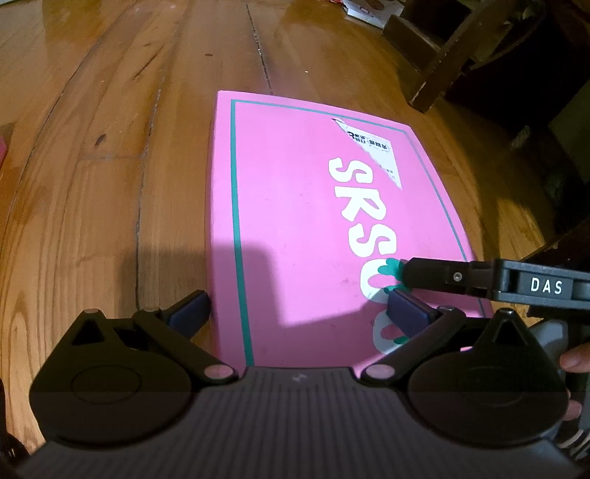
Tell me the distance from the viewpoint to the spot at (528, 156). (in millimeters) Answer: 589
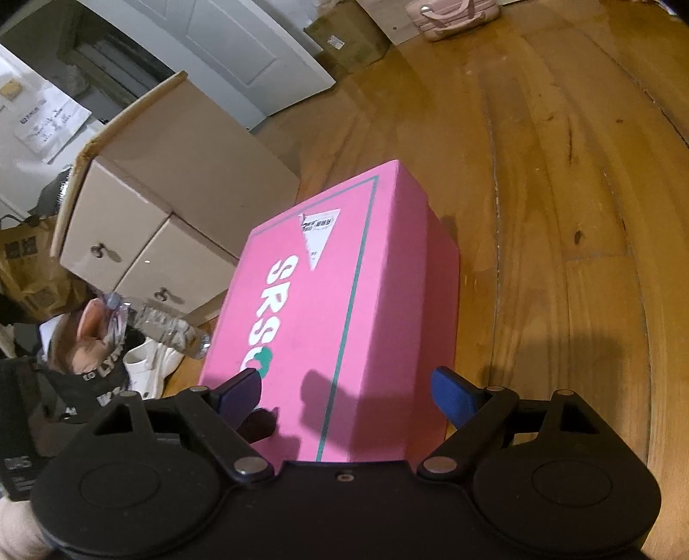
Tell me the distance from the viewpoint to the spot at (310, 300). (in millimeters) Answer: 222
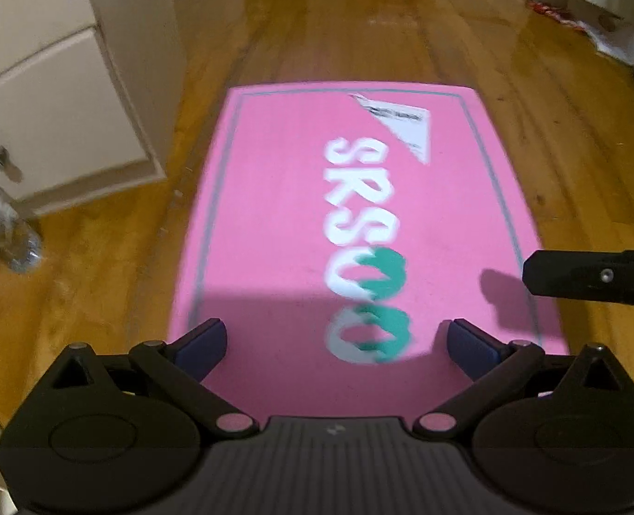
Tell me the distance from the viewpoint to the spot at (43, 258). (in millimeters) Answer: 320
